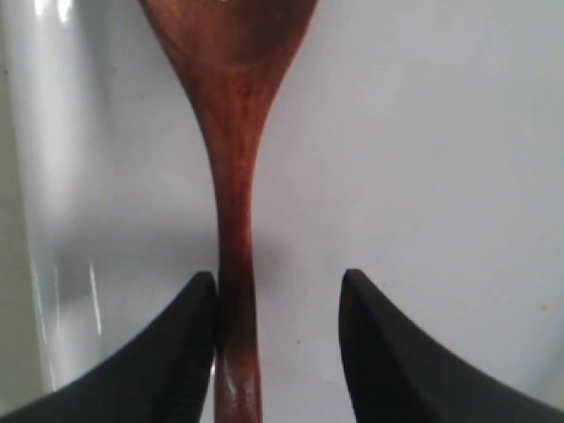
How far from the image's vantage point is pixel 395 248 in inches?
5.31

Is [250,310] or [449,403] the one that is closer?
[449,403]

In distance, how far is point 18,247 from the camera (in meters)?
0.133

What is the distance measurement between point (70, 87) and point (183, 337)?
0.069 metres

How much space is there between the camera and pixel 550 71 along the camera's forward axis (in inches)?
4.47

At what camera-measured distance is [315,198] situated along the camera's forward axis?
12.7 cm

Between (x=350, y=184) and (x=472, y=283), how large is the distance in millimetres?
54

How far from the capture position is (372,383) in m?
0.089

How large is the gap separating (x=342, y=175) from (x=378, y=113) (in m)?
0.020

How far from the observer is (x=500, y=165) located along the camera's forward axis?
12.4 cm

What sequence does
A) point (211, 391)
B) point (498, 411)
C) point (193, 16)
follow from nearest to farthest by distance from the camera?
1. point (498, 411)
2. point (193, 16)
3. point (211, 391)

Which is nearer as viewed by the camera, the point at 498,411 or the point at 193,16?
the point at 498,411

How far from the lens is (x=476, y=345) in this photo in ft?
0.494

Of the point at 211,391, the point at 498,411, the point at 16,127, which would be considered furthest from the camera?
the point at 211,391

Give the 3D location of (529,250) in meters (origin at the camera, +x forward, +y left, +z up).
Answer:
(0.136, -0.077, -0.018)

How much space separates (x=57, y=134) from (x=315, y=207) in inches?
2.86

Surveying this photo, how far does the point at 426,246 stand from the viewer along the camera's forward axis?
0.442 ft

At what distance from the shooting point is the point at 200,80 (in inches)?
3.81

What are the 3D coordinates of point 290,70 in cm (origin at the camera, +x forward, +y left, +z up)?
(11.2, -0.3, 3.1)

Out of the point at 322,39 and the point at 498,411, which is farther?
the point at 322,39

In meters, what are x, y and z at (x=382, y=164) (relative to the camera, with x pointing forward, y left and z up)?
(0.123, -0.029, 0.008)

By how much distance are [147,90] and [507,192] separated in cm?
10.5

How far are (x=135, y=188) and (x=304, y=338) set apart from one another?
75 millimetres
